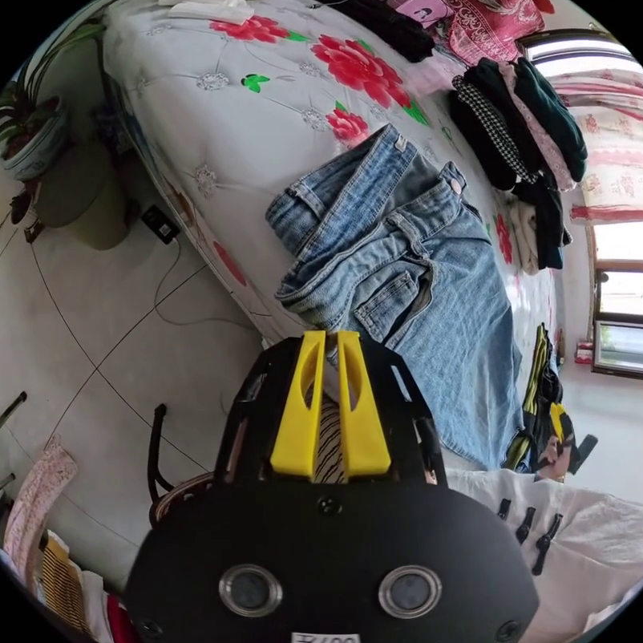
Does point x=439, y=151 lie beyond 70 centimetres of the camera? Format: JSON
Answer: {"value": false}
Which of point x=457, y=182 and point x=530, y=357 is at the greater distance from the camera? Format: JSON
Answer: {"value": "point x=530, y=357"}
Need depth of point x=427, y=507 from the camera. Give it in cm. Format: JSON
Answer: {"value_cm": 4.1}
